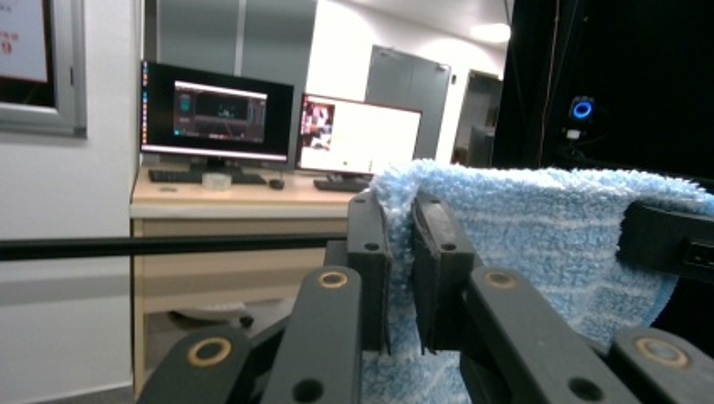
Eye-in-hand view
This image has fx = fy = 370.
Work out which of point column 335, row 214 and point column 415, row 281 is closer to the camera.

Point column 415, row 281

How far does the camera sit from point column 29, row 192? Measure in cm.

About 97 centimeters

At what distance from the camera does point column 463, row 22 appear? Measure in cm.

About 451 centimeters

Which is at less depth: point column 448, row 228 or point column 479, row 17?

Point column 448, row 228

